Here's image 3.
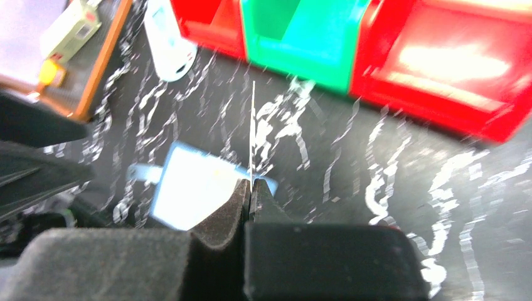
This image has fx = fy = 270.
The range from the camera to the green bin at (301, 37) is 0.31 m.
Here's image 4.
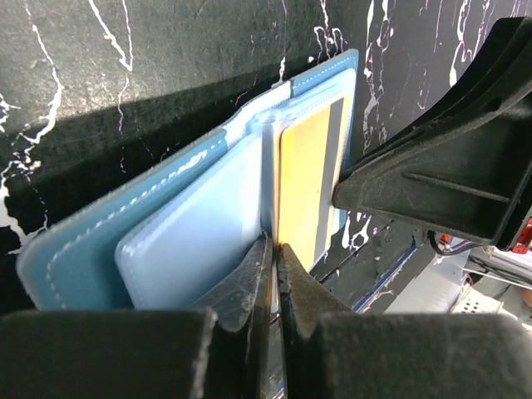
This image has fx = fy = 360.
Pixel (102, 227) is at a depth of 0.09 m.
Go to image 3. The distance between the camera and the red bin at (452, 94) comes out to 0.19 m.
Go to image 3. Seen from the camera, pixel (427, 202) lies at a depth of 0.23 m.
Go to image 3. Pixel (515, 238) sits 0.20 m from the camera.
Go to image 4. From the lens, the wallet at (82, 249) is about 0.09 m away.
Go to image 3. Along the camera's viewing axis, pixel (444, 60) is 0.24 m out.
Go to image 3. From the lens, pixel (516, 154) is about 0.21 m away.
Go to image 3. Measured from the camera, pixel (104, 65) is 0.45 m away.
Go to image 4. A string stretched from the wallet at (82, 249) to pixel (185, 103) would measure 0.05 m.
